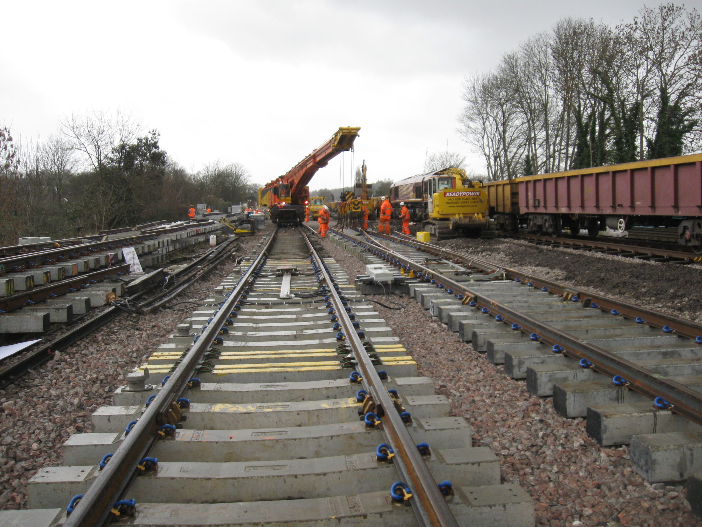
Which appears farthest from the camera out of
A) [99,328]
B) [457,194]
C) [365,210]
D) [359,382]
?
[365,210]

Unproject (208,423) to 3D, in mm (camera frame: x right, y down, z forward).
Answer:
(-918, 1028, 3035)

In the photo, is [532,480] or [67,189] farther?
[67,189]

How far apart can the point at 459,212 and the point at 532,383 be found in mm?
13924

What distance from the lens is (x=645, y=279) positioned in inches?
320

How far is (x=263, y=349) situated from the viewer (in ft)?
15.0

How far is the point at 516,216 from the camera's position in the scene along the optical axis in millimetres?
18672

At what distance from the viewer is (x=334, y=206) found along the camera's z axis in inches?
2060

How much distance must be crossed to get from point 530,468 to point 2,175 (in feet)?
64.0

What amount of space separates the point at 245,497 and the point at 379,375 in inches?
60.3

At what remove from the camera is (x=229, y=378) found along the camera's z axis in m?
3.78

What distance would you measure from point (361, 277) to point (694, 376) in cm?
491

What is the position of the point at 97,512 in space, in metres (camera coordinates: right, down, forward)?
(-1.09, 1.06, 2.02)

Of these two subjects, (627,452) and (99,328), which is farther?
(99,328)

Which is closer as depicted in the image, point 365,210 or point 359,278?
point 359,278

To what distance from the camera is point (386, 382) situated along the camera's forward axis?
3.56m

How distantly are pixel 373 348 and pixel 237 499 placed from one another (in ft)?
7.31

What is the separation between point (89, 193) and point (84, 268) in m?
19.8

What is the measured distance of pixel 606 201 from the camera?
12.5 m

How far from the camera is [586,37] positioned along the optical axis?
30531 mm

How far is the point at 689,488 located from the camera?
2385mm

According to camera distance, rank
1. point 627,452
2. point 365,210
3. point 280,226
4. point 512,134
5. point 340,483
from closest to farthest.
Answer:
point 340,483 < point 627,452 < point 365,210 < point 280,226 < point 512,134

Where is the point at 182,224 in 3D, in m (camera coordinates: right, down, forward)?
(-7.16, -1.65, 20.05)
